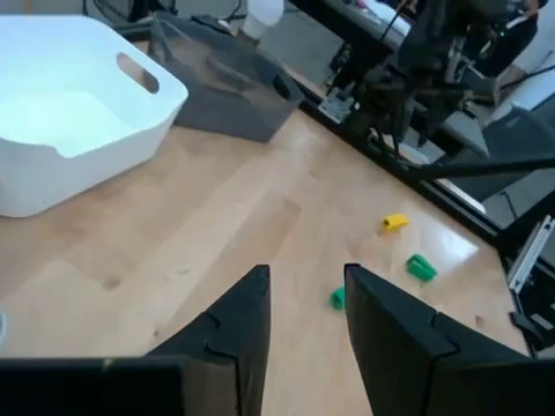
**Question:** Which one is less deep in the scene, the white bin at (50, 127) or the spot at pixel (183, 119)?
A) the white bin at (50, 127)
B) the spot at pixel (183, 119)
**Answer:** A)

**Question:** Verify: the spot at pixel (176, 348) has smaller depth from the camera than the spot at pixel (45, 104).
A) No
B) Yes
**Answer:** B)

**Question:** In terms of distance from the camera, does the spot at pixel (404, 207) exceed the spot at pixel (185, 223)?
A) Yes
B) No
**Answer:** A)

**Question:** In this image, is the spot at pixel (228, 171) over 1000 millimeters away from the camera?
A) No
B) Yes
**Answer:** A)

